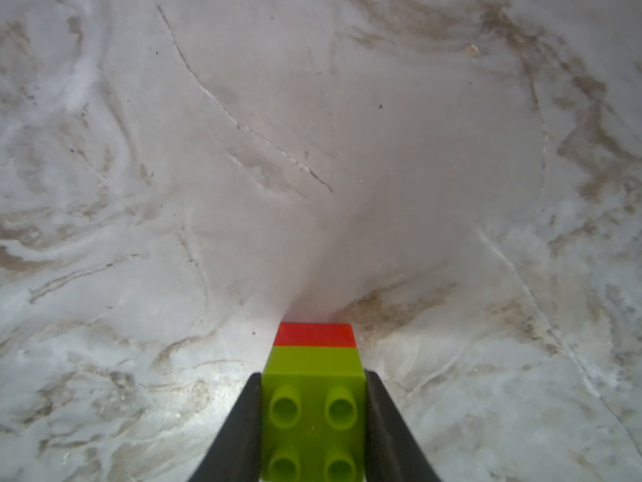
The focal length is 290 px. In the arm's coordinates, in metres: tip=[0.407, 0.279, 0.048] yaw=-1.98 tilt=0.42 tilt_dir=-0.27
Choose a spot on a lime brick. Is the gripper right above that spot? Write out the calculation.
Lime brick: at (313, 381)
Where the gripper would land: (315, 388)
Offset right in the image ≈ 0.000 m
Offset up in the image ≈ 0.009 m
Image right, in the arm's axes = (cos(yaw), sin(yaw)) = (cos(-1.98), sin(-1.98)) = (-0.398, -0.917)
Image up, in the arm's axes = (-sin(yaw), cos(yaw)) = (0.917, -0.398)
Move = offset right * image right + offset up * image up = 0.000 * (-0.398, -0.917) + 0.009 * (0.917, -0.398) = (0.008, -0.004) m
Target = tip + move = (0.407, 0.279) + (0.008, -0.004) = (0.415, 0.275) m
Distance to move = sqrt(0.008^2 + (-0.004)^2) = 0.009 m
Lined up (within 0.02 m)? 0.009 < 0.02, so yes
